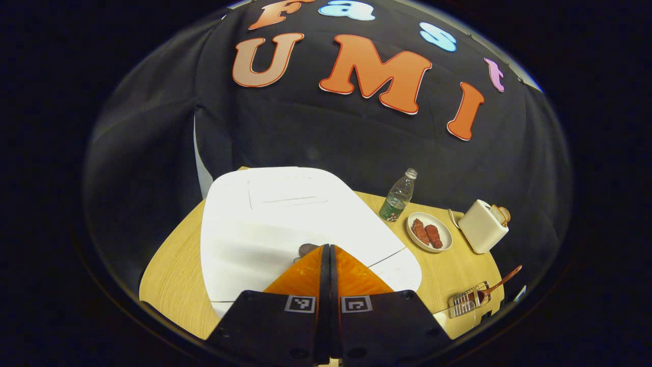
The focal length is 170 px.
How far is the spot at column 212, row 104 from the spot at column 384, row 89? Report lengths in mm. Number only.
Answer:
741
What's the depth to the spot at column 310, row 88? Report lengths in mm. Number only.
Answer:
456
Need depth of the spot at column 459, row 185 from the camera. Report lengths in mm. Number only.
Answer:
542
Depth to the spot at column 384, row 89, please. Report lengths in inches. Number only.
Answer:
16.5
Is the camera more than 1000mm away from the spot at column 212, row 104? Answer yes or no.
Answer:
No
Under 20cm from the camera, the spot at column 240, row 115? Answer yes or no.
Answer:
No
